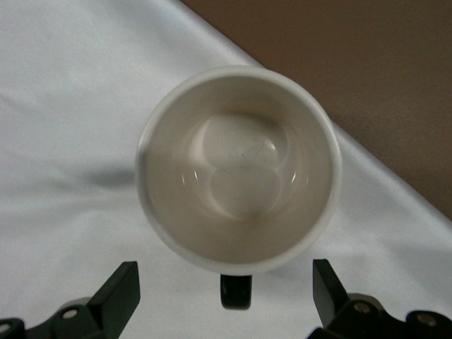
Q: how far to strafe and how far to raise or lower to aim at the mug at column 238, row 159
Reply in plain English.
A: 6 millimeters to the right and 56 millimeters up, then it's aligned.
Q: How much does the wrist need to advance for the fingertips to be even with the mug? Tell me briefly.
A: 21 millimeters or so.
